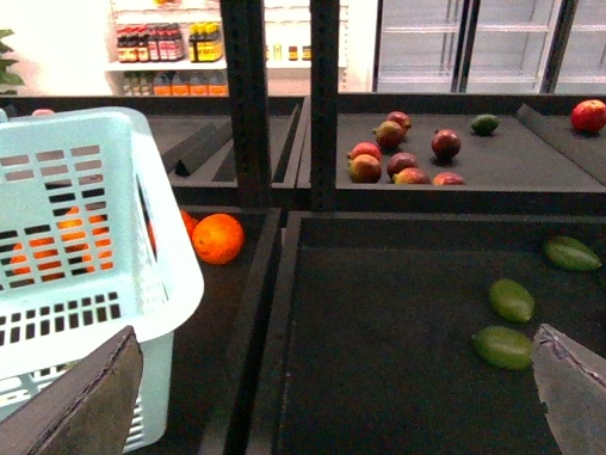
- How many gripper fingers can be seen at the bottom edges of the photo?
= Two
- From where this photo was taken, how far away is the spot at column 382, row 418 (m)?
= 0.593
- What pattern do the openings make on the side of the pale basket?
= Rows of rectangular slots
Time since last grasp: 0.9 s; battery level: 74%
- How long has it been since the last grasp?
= It has been 0.9 s since the last grasp.
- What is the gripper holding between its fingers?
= The gripper is not holding anything between its fingers.
